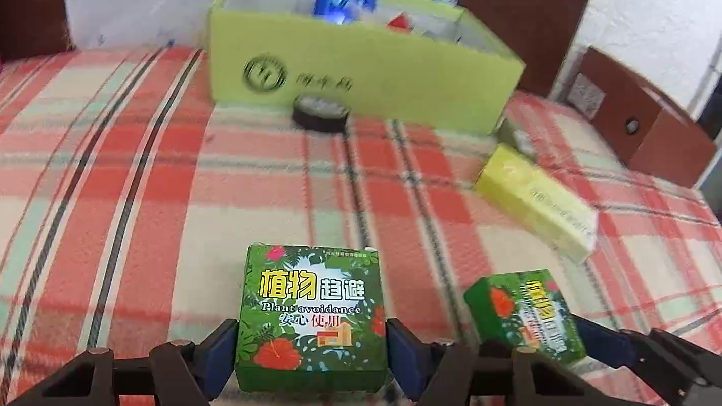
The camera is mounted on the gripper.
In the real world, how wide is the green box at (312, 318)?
I'd say 2.3 in.
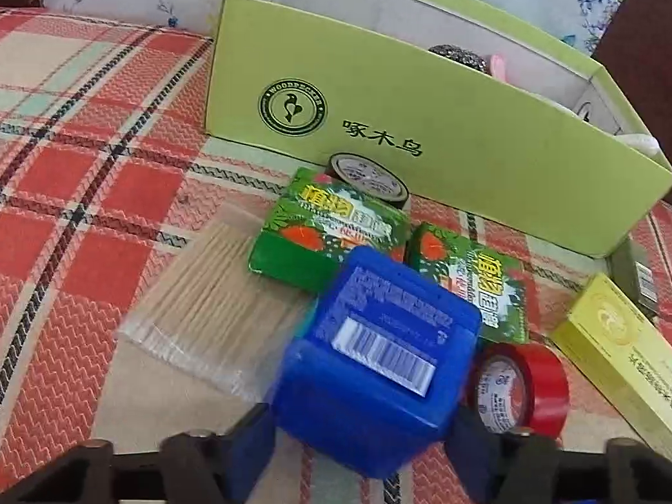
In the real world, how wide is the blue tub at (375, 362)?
I'd say 1.9 in.
